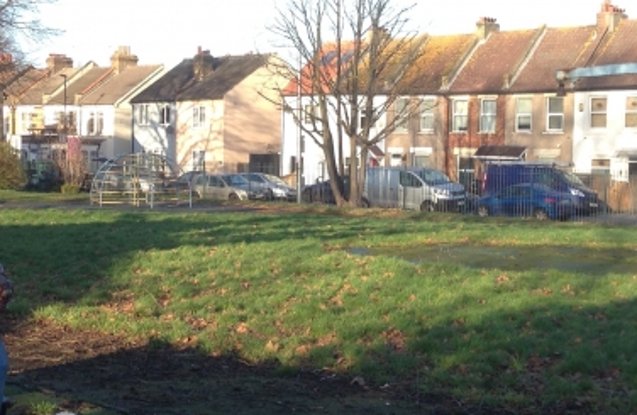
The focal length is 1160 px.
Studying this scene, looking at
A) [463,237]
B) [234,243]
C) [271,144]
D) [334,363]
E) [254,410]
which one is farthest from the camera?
[271,144]

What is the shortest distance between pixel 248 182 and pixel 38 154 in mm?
26365

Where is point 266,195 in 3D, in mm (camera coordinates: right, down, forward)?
(-2114, -483, 47232)

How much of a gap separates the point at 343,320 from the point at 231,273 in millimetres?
3151

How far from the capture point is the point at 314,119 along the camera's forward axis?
131 ft

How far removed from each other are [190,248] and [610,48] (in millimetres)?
42183

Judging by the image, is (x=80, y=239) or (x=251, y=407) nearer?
(x=251, y=407)

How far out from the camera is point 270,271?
14018 mm

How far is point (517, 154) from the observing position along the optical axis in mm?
55340

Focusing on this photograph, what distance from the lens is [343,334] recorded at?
35.6ft

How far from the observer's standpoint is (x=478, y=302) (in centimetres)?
1157

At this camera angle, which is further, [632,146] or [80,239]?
[632,146]

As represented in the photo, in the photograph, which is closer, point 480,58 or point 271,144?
point 480,58

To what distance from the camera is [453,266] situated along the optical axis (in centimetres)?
1411

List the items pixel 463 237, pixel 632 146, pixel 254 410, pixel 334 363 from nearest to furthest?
pixel 254 410
pixel 334 363
pixel 463 237
pixel 632 146

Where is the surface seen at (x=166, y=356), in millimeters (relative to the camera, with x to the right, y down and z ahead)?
(-1405, 1381, 10709)

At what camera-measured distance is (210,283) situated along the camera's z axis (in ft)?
44.5

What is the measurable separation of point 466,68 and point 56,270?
153ft

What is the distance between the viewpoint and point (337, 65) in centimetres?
4163

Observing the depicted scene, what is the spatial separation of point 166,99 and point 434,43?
18.5 meters

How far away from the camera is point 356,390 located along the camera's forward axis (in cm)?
939

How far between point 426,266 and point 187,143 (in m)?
57.9

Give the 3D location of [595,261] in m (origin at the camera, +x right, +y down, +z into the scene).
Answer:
(3.86, 0.76, 16.42)
